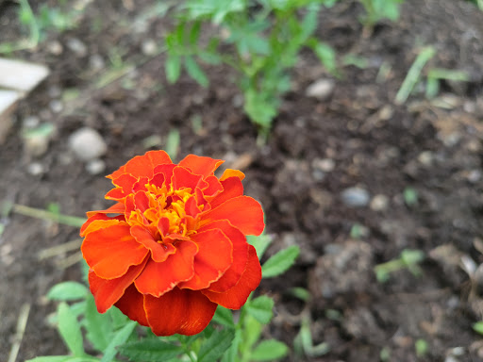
Prompt: I need to know: is the red-orange bloom at x=173, y=243 nearer the camera than the small pebble at x=87, y=144 is?
Response: Yes

Prompt: is the green leaf at x=97, y=325 nearer to camera compared to the green plant stem at x=49, y=215
Response: Yes

Prompt: which is deeper the flower petal at x=178, y=312 or the surface at x=4, y=284
Use a full sentence.
Response: Of the pair the flower petal at x=178, y=312 and the surface at x=4, y=284, the one farther out is the surface at x=4, y=284.

Prompt: Is the surface at x=306, y=177 nearer the camera than the surface at x=462, y=6 is?
Response: Yes

Prompt: How far back from the lens is the surface at x=145, y=27? Roughly is fine. Use a full sentence.
Response: The surface at x=145, y=27 has a depth from the camera of 43 cm.

